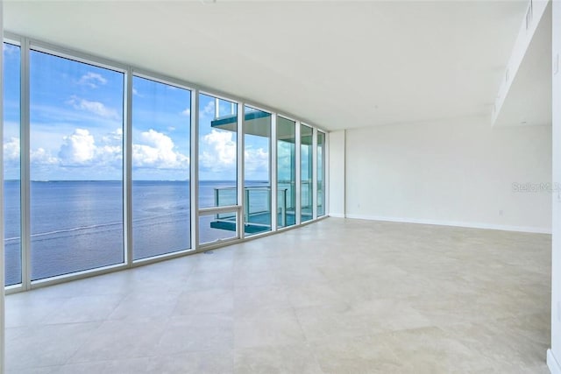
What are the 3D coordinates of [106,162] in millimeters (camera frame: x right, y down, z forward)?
(-2450, -346, 3965)

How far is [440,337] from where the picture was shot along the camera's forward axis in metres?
2.30

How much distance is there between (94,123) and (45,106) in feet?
1.79

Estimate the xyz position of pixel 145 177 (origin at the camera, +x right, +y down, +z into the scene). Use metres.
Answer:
(-2.06, -0.15, 4.30)

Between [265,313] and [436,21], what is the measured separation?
133 inches

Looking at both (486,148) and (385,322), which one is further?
(486,148)

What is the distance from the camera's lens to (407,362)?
1.99m

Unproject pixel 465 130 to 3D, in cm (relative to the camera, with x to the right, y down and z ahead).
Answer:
(483, -147, 737)

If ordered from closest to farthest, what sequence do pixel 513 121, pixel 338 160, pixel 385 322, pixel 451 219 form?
pixel 385 322 < pixel 513 121 < pixel 451 219 < pixel 338 160

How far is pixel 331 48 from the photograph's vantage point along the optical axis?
3438 mm

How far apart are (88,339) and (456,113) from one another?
26.8ft

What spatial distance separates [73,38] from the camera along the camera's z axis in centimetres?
325

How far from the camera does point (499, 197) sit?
275 inches

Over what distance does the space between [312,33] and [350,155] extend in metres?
6.35

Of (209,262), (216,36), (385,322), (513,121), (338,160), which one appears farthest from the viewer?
(338,160)

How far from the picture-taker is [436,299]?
304cm

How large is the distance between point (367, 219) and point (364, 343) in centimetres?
684

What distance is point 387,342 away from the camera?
224 cm

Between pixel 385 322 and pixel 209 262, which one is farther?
pixel 209 262

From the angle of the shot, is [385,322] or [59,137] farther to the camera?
[59,137]

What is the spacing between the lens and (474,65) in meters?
3.99

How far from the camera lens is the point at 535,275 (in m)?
3.73

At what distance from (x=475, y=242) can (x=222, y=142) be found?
545 centimetres
